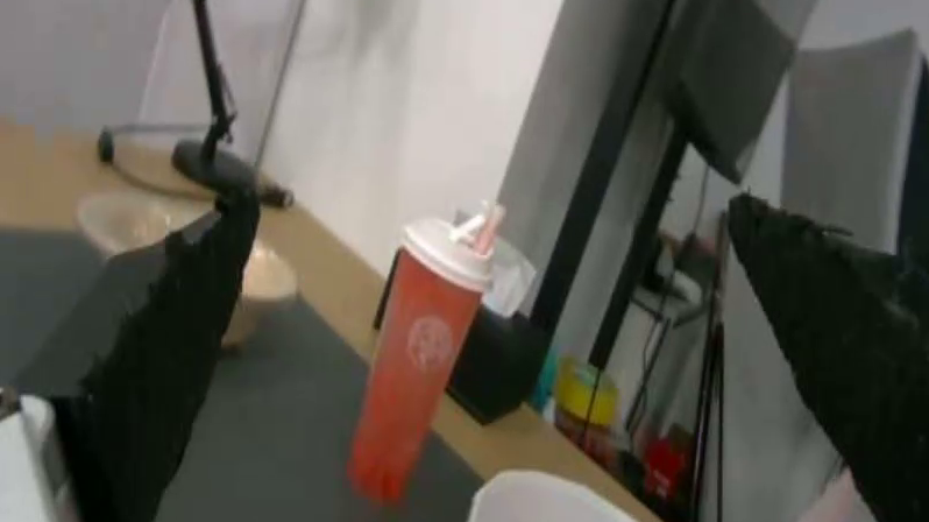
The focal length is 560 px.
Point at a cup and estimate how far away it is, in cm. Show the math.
Location: (442, 276)
Endpoints: (376, 352), (451, 370)
Size in pixels = √((451 - 376)² + (370 - 352)²) = 77 px
Real size ≈ 6.7 cm
Distance = focal length · real size / size in pixels = 560 · 6.7 / 77 = 48.7 cm
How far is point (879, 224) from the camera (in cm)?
132.4
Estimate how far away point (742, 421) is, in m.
2.449
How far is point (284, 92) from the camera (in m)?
1.169
